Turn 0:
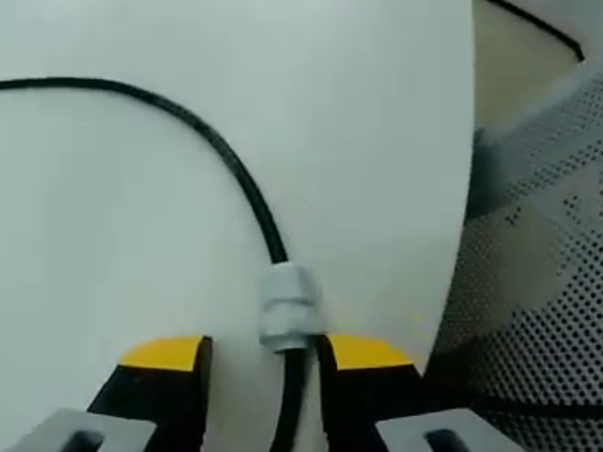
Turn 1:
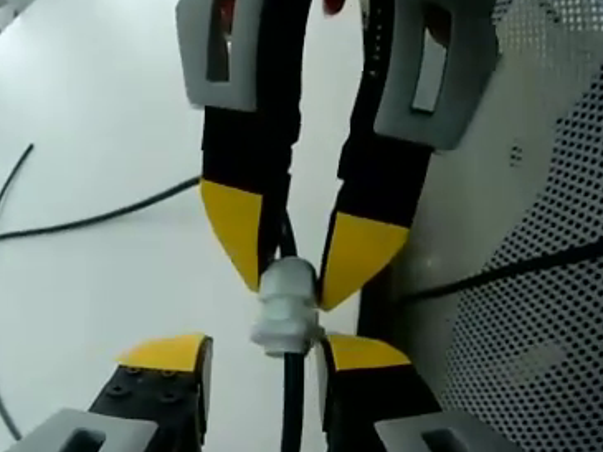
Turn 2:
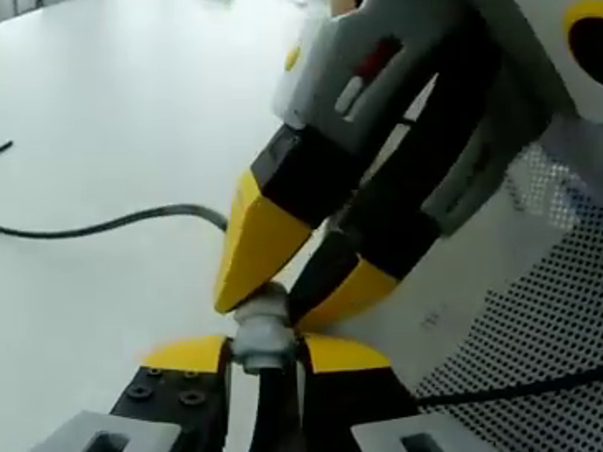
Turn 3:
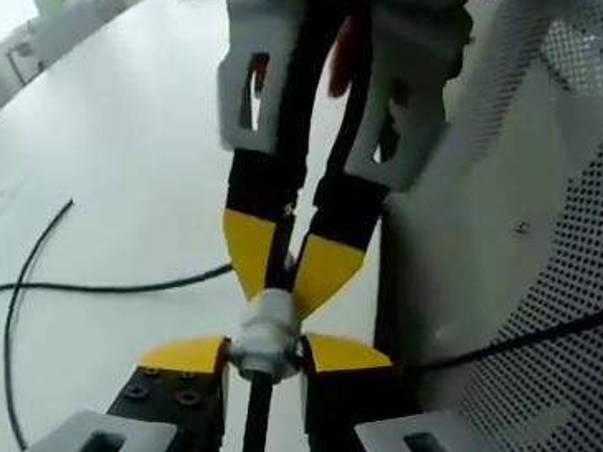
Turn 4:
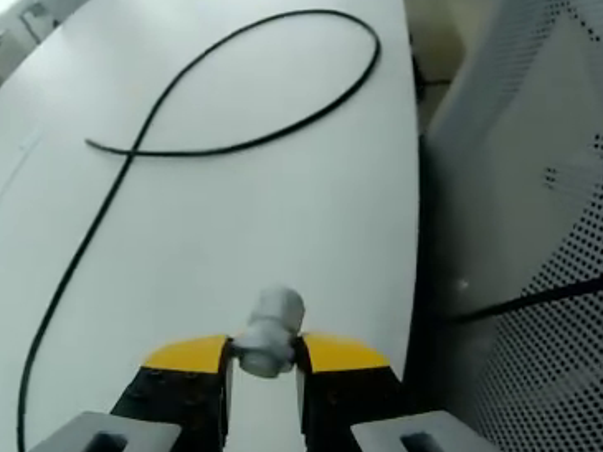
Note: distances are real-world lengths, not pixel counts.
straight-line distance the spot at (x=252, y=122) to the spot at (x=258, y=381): 23.9 centimetres.
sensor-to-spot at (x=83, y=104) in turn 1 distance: 35.5 centimetres.
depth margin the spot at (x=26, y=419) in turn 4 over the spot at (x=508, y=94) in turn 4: 3.0 centimetres.
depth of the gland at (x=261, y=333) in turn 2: 10.8 centimetres.
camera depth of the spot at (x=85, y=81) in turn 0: 17.0 centimetres.
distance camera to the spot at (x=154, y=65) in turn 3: 64.6 centimetres.
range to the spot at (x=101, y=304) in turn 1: 23.0 centimetres.
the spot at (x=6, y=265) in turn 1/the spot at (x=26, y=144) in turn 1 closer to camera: The spot at (x=6, y=265) in turn 1.
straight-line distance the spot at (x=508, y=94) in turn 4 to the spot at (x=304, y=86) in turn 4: 21.8 centimetres.
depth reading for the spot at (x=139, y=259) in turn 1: 24.3 centimetres.
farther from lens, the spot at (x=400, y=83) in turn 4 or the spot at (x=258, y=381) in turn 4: The spot at (x=400, y=83) in turn 4.
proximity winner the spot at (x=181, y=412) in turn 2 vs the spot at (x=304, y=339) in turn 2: The spot at (x=181, y=412) in turn 2.
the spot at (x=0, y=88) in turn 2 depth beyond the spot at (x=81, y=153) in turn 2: 6.0 centimetres.
